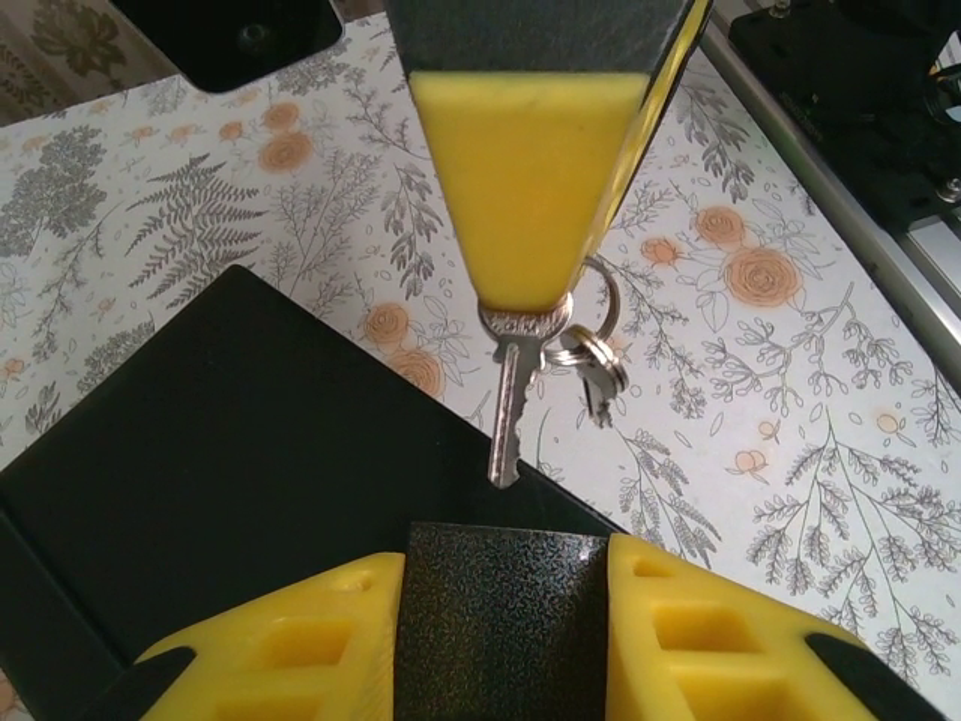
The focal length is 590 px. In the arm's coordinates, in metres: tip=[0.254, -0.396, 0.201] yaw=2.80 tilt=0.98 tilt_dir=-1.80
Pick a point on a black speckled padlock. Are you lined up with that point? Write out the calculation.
Black speckled padlock: at (503, 639)
Going straight down, the gripper lands at: (496, 575)
Error right in the picture ≈ 0.002 m
Error up in the picture ≈ -0.010 m
Picture right, in the arm's axes = (cos(yaw), sin(yaw)) = (cos(2.80), sin(2.80)) = (-0.942, 0.335)
Picture up, in the arm's axes = (-sin(yaw), cos(yaw)) = (-0.335, -0.942)
Move = error right × picture right + error up × picture up = 0.002 × (-0.942, 0.335) + (-0.010) × (-0.335, -0.942) = (0.001, 0.010) m
New position = tip + move = (0.254, -0.396) + (0.001, 0.010) = (0.255, -0.386) m
Distance to move = √(0.001² + 0.010²) = 0.010 m
Lined up (within 0.02 m)? 0.010 < 0.02, so yes
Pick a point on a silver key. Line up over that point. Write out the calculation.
Silver key: at (509, 407)
Going straight down, the gripper lands at: (496, 575)
Error right in the picture ≈ 0.004 m
Error up in the picture ≈ 0.024 m
Picture right, in the arm's axes = (cos(yaw), sin(yaw)) = (cos(2.80), sin(2.80)) = (-0.942, 0.335)
Picture up, in the arm's axes = (-sin(yaw), cos(yaw)) = (-0.335, -0.942)
Move = error right × picture right + error up × picture up = 0.004 × (-0.942, 0.335) + 0.024 × (-0.335, -0.942) = (-0.012, -0.021) m
New position = tip + move = (0.254, -0.396) + (-0.012, -0.021) = (0.242, -0.417) m
Distance to move = √((-0.012)² + (-0.021)²) = 0.024 m
Lined up already (within 0.02 m)? 0.024 ≥ 0.02, so no
